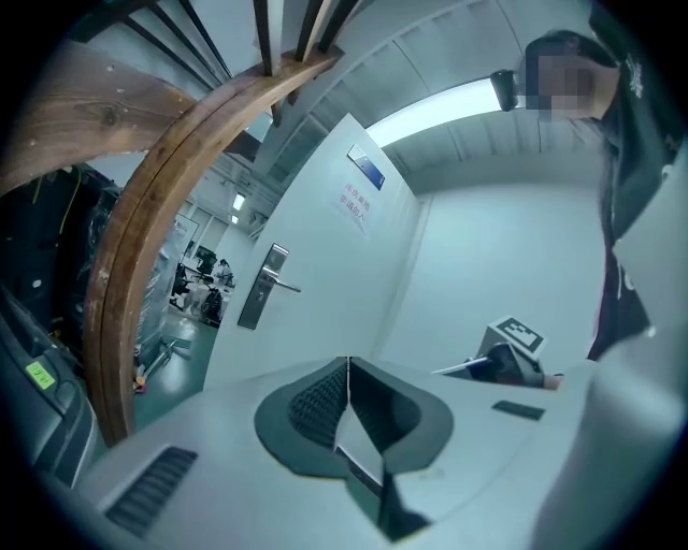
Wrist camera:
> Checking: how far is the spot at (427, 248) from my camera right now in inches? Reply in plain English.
42.6 inches, roughly.
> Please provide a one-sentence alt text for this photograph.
A fisheye view from a gripper shows an open white door, a curved wooden frame and a person in dark clothing standing at the right.
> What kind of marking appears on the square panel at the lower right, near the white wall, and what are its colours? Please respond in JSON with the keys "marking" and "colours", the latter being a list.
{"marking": "blocky fiducial-style pattern", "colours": ["black", "white"]}
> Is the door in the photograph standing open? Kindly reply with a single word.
Yes
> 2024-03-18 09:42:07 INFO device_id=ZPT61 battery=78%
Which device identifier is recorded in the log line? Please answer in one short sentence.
The recorded device identifier is ZPT61.
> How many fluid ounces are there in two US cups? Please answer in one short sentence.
Two US cups contain 16 US fluid ounces.
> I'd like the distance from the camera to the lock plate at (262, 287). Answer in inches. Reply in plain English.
22.8 inches, roughly.
